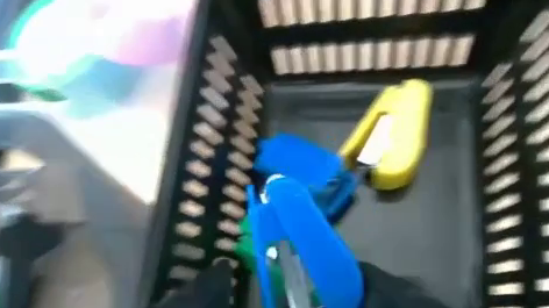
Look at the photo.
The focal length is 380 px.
Query: Actual length of the yellow stapler at (391, 131), please. A rough figure will do.
Result: around 4 cm
Query: Give me the depth of the black basket at (537, 231). A rough figure will do.
Result: around 10 cm
Query: The yellow stapler at (391, 131) is how far from the camera? A rough figure will do.
Result: around 13 cm
Query: Using depth, how far is the black basket at (537, 231) from the yellow stapler at (391, 131)? A rough figure will do.
Result: around 6 cm
